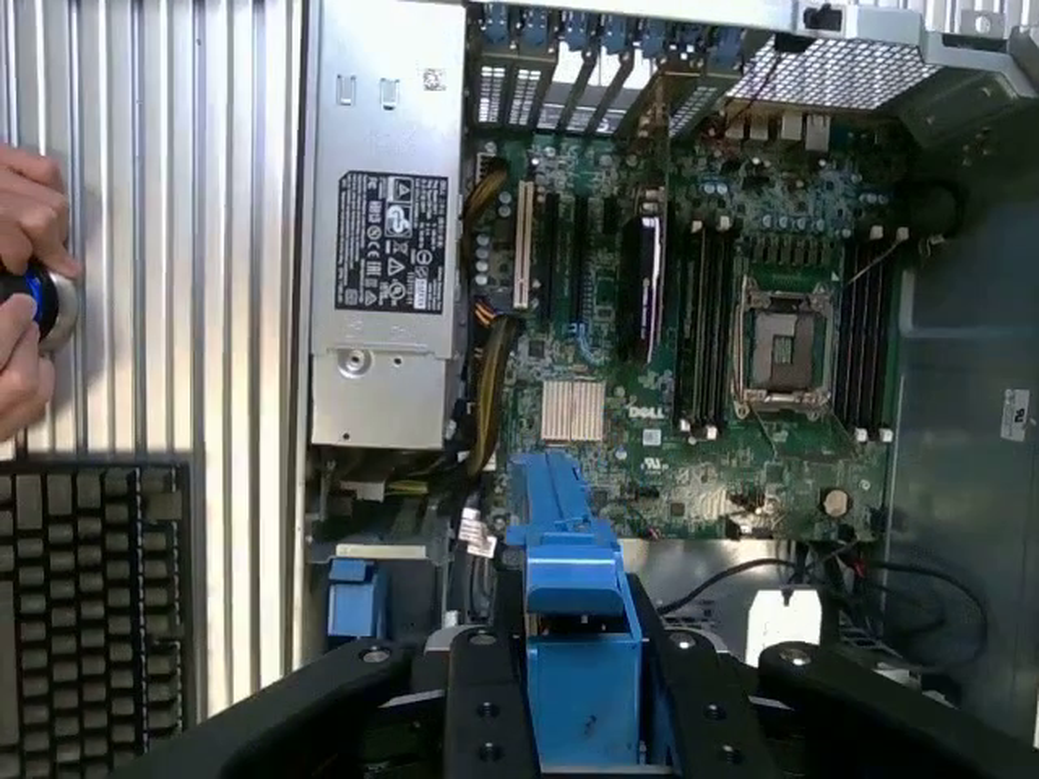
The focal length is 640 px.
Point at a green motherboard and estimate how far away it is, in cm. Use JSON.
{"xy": [784, 219], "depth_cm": 46.0}
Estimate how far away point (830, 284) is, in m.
0.475
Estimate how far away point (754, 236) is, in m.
0.467
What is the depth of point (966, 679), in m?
0.402
